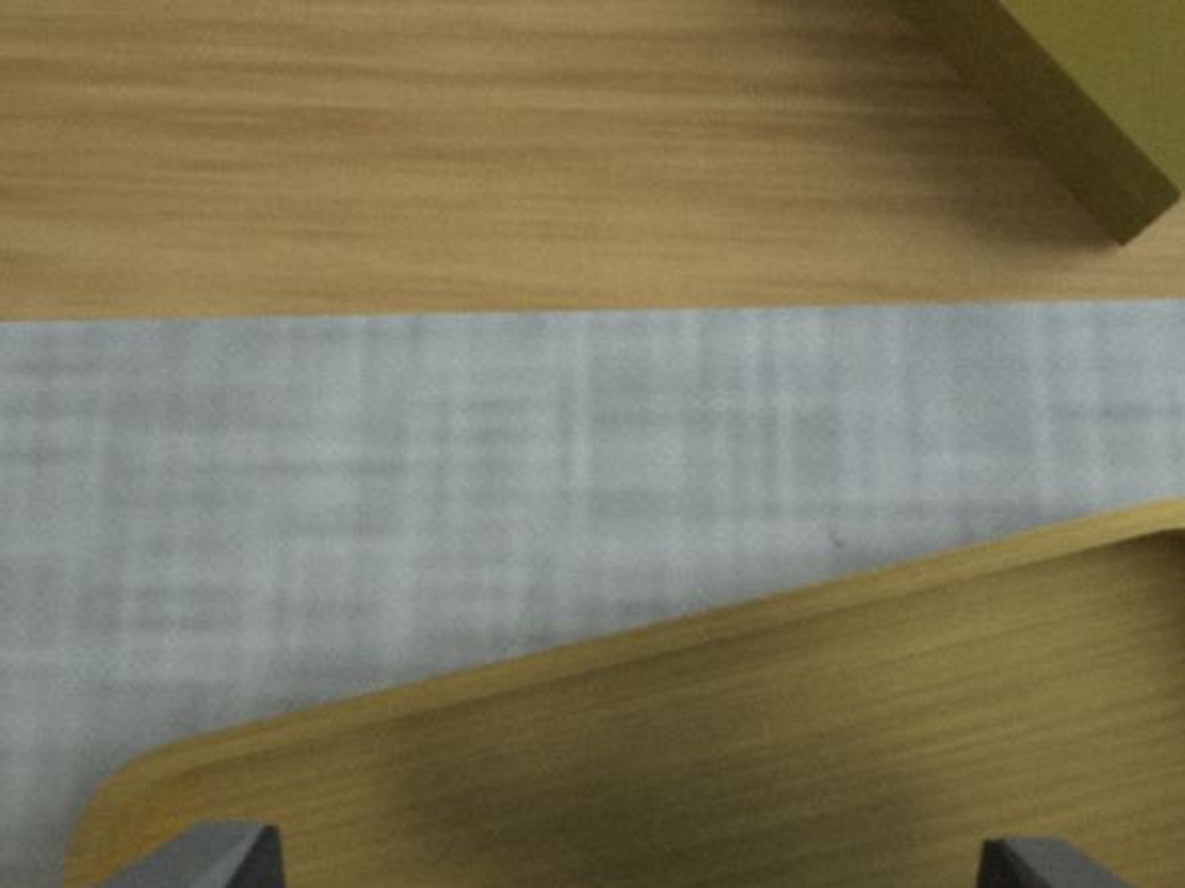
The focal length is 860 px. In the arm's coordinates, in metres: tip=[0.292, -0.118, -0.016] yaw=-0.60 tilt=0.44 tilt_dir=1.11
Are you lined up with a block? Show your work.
Block: at (1121, 90)
Spot straight below the gripper: (644, 812)
Offset right in the image ~ 0.068 m
Offset up in the image ~ 0.106 m
Image right, in the arm's axes = (cos(yaw), sin(yaw)) = (cos(-0.60), sin(-0.60)) = (0.825, -0.565)
Image up, in the arm's axes = (-sin(yaw), cos(yaw)) = (0.565, 0.825)
Move = offset right * image right + offset up * image up = 0.068 * (0.825, -0.565) + 0.106 * (0.565, 0.825) = (0.116, 0.049) m
Goal = tip + move = (0.292, -0.118) + (0.116, 0.049) = (0.408, -0.069) m
Distance to move = sqrt(0.116**2 + 0.049**2) = 0.126 m
Lined up (within 0.02 m)? 0.126 >= 0.02, so no
